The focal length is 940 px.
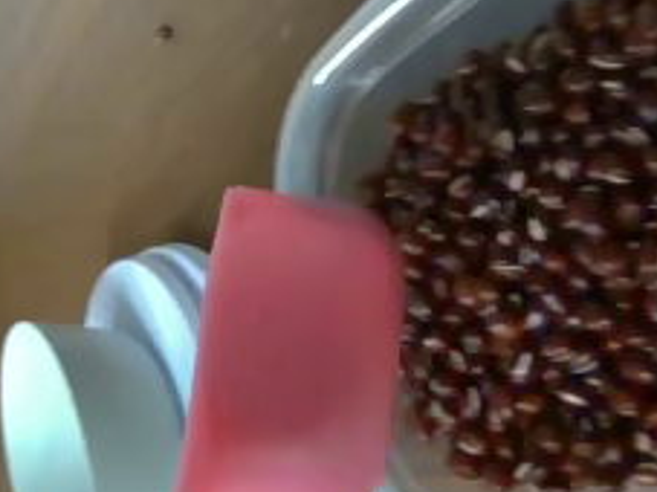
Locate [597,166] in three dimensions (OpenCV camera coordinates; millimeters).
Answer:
(49, -15, 185)

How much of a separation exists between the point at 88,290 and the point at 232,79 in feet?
0.73

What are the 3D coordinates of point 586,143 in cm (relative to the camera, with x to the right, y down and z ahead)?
(4.7, -1.9, 18.6)

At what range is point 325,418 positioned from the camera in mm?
112

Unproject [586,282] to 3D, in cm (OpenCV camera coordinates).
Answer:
(4.8, 0.7, 18.9)

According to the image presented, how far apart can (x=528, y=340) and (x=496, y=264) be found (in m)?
0.02

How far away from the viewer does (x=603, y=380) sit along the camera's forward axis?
0.19m

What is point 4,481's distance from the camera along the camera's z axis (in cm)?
79.4

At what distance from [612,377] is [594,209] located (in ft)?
0.11

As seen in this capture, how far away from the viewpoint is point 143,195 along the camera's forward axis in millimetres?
478

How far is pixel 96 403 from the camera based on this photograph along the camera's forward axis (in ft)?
1.12

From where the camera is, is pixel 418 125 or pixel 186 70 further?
pixel 186 70

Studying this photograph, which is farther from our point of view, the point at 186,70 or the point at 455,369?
the point at 186,70

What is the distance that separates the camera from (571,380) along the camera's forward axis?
194 mm

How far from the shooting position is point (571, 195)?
0.19 m

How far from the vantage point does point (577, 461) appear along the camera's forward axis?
195 millimetres

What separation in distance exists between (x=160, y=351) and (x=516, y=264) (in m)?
0.21

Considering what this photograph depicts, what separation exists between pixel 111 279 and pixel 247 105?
0.10m

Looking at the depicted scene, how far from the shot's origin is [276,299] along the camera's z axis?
0.11 m

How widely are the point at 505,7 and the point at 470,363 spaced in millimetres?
74
